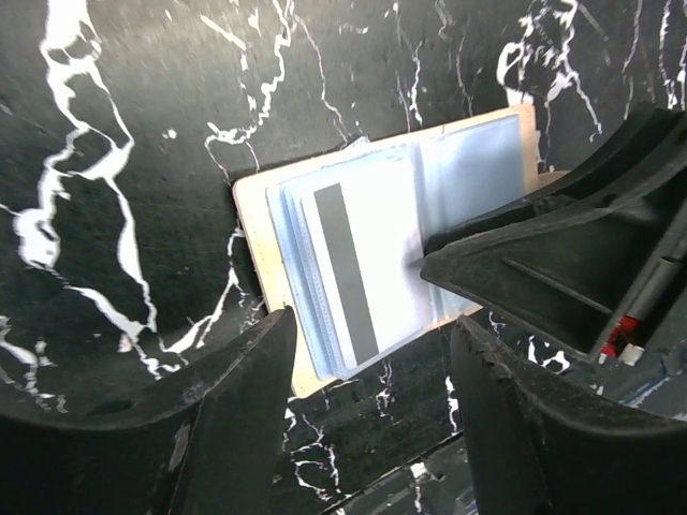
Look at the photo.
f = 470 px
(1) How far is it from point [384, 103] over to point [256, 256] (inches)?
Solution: 3.4 inches
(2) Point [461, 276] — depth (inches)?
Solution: 8.0 inches
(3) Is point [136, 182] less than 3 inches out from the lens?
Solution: no
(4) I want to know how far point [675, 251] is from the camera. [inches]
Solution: 6.3 inches
